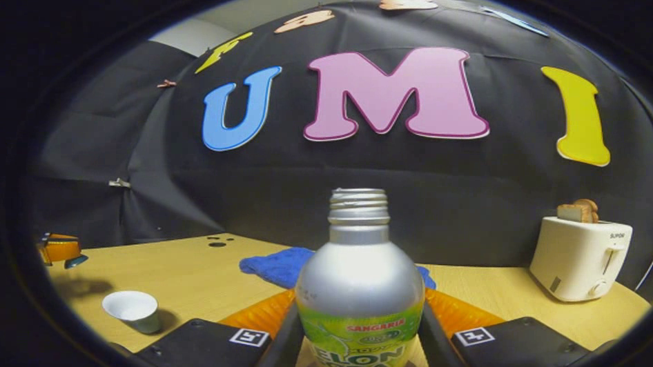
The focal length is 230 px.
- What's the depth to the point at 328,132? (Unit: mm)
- 471 mm
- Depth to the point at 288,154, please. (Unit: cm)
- 52.1 cm
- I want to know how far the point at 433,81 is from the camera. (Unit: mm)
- 368 mm
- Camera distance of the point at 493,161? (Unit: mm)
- 336 mm
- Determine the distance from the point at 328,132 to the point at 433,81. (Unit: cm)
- 25.8 cm
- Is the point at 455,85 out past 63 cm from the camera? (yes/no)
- no
